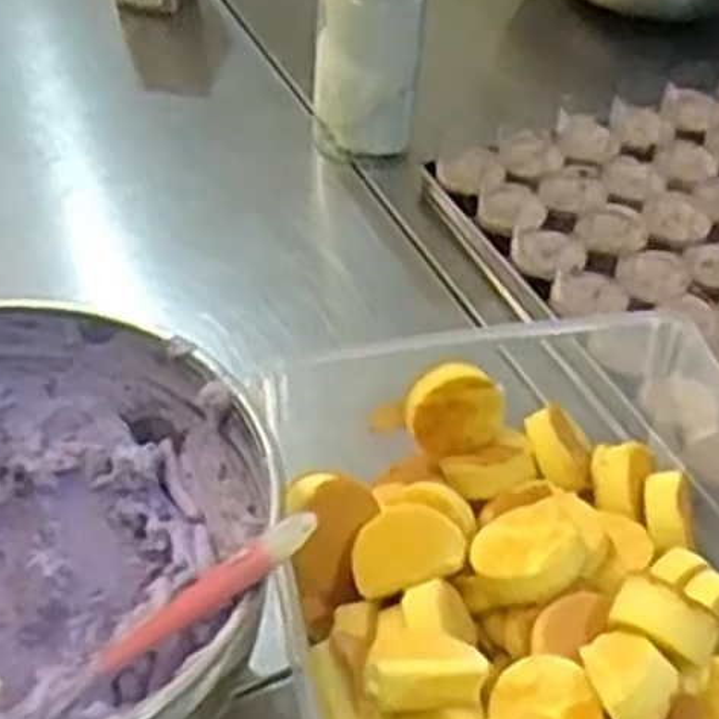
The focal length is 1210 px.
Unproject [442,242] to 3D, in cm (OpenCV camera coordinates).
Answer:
(7.0, -9.8, 102.2)

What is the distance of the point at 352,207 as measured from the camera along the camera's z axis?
105.8 cm

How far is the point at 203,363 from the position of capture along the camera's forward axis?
66.1cm

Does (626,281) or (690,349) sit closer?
(690,349)

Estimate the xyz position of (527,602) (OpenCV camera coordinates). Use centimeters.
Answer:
(9.1, 13.2, 64.7)

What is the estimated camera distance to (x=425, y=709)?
592 mm

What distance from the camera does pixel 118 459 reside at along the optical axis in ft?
2.213

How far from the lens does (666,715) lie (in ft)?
1.935

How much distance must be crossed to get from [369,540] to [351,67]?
482 mm

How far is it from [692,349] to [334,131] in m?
0.433

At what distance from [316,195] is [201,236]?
106 mm

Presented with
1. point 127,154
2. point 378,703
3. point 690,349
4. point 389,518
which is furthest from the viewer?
point 127,154

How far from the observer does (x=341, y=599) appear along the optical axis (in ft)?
2.298

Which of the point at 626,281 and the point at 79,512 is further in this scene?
the point at 626,281

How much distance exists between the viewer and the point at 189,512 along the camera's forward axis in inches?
26.35

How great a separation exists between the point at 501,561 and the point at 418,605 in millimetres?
53

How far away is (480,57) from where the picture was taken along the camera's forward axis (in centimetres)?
138.2

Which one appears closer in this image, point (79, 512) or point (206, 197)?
point (79, 512)

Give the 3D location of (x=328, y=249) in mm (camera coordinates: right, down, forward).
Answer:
(-26, -95, 1062)

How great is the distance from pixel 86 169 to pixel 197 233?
0.344 feet

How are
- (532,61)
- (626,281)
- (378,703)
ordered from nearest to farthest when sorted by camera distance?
(378,703) < (626,281) < (532,61)

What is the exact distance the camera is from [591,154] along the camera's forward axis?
1.020m

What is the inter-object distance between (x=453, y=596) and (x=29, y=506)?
0.249 meters
